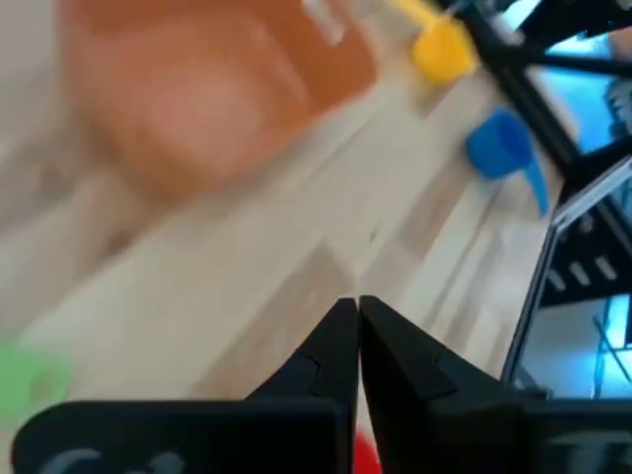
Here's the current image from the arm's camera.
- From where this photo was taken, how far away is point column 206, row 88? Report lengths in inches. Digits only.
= 13.5
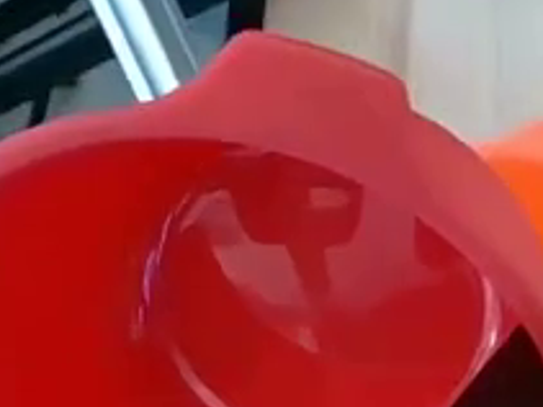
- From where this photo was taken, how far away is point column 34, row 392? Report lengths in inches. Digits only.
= 5.0
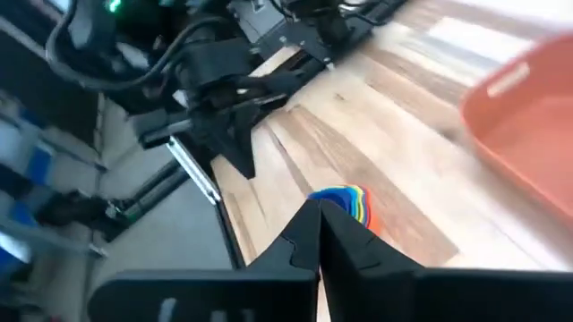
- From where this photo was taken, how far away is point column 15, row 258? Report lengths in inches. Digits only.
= 75.3
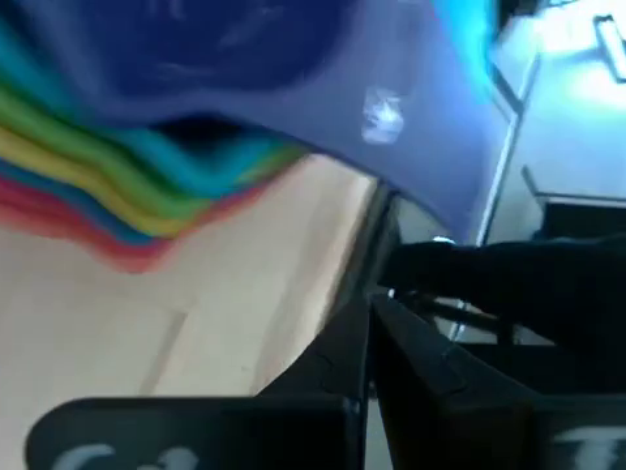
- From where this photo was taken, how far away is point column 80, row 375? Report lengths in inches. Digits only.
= 4.6
